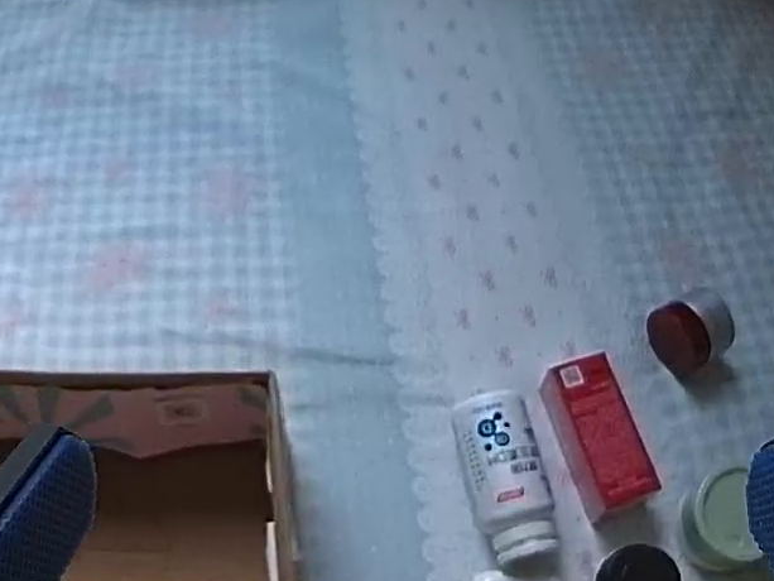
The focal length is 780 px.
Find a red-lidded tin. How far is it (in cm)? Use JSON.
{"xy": [691, 330], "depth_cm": 51.3}
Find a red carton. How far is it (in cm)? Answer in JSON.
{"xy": [599, 441], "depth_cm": 47.2}
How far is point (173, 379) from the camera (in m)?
0.414
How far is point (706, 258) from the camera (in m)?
0.597
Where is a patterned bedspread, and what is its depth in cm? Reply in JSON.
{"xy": [198, 201], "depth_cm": 59.4}
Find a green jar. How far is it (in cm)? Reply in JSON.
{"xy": [722, 517], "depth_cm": 44.4}
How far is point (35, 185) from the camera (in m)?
0.590
